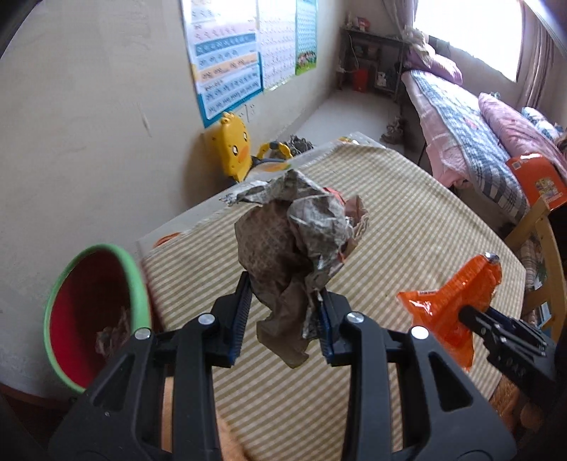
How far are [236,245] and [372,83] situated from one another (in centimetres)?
251.2

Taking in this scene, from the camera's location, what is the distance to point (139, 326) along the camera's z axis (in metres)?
0.19

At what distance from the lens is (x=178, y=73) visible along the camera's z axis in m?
0.43

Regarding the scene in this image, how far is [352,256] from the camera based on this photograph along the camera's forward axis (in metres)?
0.28

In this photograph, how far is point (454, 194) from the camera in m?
0.44

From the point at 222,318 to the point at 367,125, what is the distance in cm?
172.6

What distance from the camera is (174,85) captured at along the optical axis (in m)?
0.44

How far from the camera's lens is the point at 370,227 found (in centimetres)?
30.7

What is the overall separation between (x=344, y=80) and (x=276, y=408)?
2.62 m

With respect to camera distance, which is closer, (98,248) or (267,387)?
(267,387)

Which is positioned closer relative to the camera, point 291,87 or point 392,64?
point 291,87

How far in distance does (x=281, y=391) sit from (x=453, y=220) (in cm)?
39.0

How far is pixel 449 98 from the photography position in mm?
741

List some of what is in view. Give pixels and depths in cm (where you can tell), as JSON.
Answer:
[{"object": "wooden chair", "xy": [542, 241]}, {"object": "yellow duck toy", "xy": [234, 149], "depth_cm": 66.9}, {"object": "checked table", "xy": [425, 227], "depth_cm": 30.4}]

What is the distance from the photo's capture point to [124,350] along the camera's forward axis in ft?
0.16

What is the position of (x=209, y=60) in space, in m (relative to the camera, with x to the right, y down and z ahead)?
(-0.220, -0.496, 0.497)

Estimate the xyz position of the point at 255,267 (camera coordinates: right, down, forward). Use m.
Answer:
(-0.010, 0.017, 0.084)

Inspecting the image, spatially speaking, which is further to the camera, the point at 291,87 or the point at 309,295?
the point at 291,87
